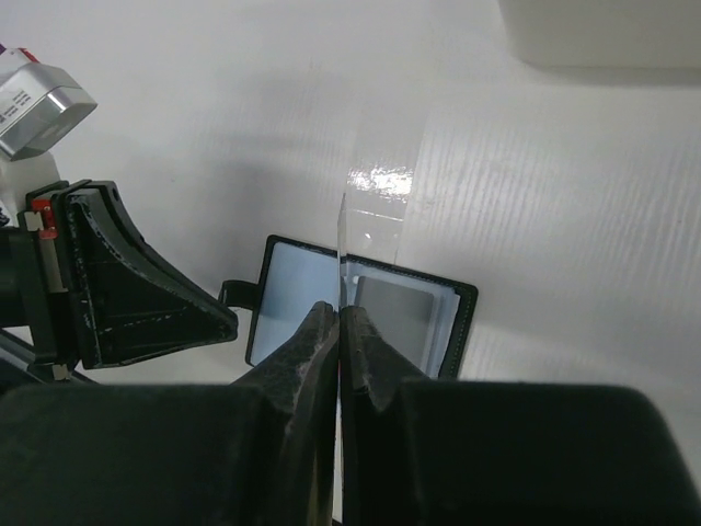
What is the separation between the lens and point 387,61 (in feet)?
0.948

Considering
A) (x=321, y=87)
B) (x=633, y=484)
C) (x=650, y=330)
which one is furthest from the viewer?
(x=321, y=87)

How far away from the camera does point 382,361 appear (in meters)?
0.091

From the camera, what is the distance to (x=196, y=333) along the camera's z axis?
0.261m

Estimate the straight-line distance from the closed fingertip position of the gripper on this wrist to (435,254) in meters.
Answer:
0.138

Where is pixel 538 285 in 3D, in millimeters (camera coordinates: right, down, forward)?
(109, 15, 246)

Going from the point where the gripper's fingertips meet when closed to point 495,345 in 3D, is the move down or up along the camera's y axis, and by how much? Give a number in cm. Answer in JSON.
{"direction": "down", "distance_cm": 3.3}

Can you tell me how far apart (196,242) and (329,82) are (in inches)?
6.60

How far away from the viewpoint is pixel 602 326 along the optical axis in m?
0.232

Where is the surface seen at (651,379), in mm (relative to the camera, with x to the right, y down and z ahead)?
(158, 63, 222)

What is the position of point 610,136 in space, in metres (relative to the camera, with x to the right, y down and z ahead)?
(0.143, -0.067, 0.232)

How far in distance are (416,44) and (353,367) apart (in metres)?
0.255

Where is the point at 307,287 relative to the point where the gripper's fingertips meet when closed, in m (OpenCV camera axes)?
(-0.026, 0.001, 0.154)

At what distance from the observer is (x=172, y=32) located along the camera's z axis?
14.86 inches

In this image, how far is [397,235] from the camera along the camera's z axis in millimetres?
284

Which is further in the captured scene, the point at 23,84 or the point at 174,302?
the point at 174,302

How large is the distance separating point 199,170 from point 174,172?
2.9 centimetres

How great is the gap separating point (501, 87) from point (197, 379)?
31.4 centimetres

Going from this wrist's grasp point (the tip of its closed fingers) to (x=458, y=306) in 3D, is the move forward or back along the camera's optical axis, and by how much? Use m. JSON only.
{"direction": "forward", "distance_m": 0.110}

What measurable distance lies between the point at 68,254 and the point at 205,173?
0.530ft

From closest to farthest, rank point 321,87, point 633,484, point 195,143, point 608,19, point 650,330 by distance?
point 633,484 < point 608,19 < point 650,330 < point 321,87 < point 195,143

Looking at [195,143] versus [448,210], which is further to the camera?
[195,143]

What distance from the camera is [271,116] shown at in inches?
12.96

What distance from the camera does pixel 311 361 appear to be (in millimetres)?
91

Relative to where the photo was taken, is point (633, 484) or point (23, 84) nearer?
point (633, 484)

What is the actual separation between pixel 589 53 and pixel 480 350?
0.171 metres

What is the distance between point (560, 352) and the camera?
0.241 m
